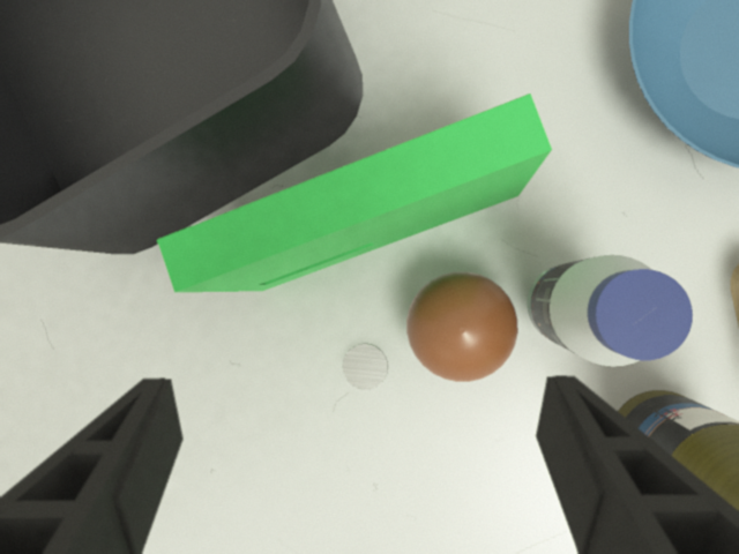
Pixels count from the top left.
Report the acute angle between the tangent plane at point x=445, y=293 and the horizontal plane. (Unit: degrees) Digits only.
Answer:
43
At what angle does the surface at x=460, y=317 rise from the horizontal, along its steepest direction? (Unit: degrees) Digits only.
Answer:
11
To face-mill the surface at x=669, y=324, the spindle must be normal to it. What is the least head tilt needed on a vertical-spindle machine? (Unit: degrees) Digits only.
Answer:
0
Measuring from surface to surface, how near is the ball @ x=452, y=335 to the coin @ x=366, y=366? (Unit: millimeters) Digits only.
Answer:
25
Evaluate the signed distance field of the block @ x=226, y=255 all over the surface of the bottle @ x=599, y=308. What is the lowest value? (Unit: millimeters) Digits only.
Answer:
42
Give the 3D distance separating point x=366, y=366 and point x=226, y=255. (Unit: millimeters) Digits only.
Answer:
127
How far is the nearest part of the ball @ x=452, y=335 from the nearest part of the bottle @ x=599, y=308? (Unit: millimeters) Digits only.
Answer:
9
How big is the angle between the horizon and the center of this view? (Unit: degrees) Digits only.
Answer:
82
